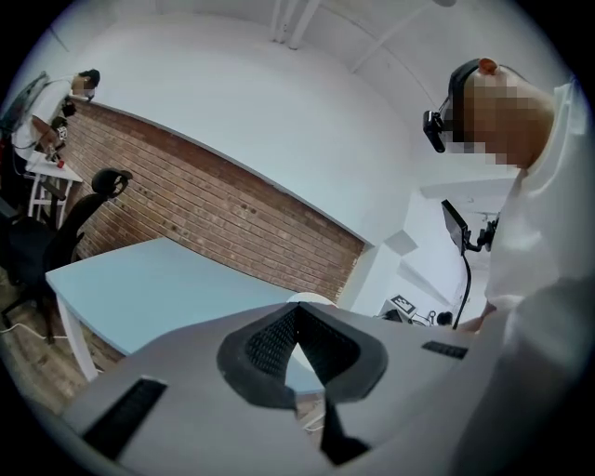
Estimate depth: the brick wall @ <214, 214>. Give it in cm. Roughly is fine. Write numbers in words. eighty-seven centimetres
Between the surface at <212, 204> and the surface at <421, 263>, how much farther out is the latter in cm? Roughly is fine. Write numbers in words. fifty-six centimetres
Give me the range from the camera to the surface at <353, 189>. Give it in cm. Roughly is fine. Write numbers in words. one hundred four centimetres
Which one's nearer, the surface at <290, 275> or the surface at <185, 220>? the surface at <185, 220>
So how far away from us is the surface at <402, 121> in this picture in cm? Roughly is fine. Write numbers in words. one hundred twenty-two centimetres
